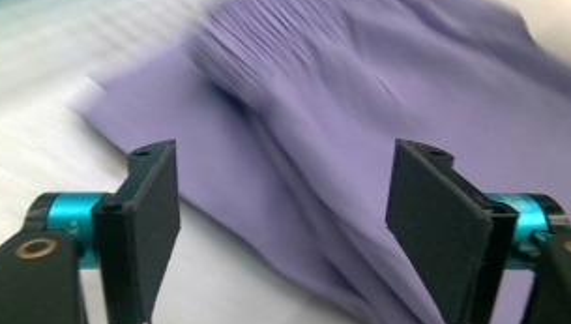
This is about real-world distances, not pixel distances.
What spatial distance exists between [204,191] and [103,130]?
5.3cm

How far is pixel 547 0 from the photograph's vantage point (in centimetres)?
35.3

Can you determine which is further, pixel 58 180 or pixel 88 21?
pixel 88 21

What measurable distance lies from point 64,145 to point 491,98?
0.225 m

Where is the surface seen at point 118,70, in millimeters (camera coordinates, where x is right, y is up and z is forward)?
(-84, 46, 199)

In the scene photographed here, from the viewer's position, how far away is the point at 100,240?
7.1 centimetres

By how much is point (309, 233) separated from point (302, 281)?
0.066 feet

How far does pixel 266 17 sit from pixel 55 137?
0.399 ft

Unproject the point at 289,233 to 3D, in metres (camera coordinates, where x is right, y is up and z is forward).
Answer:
(0.001, -0.028, 0.158)

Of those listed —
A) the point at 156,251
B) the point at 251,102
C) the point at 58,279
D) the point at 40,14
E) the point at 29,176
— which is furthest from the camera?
the point at 40,14

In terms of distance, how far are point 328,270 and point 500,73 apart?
0.575ft

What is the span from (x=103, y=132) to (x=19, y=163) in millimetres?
35

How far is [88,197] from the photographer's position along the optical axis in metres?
0.077

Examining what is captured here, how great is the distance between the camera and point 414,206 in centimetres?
9.8

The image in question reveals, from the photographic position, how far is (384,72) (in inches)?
9.03

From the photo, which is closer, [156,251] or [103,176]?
[156,251]

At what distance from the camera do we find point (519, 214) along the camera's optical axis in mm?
80

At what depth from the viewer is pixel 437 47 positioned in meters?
0.246

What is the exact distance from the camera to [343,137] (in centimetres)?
19.2

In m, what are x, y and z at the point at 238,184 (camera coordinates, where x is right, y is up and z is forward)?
(-0.019, -0.009, 0.165)

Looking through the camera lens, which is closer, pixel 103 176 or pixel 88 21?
pixel 103 176

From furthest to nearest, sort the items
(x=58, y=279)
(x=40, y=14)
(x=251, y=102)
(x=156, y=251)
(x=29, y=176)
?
1. (x=40, y=14)
2. (x=251, y=102)
3. (x=29, y=176)
4. (x=156, y=251)
5. (x=58, y=279)

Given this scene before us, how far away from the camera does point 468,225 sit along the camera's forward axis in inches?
3.11
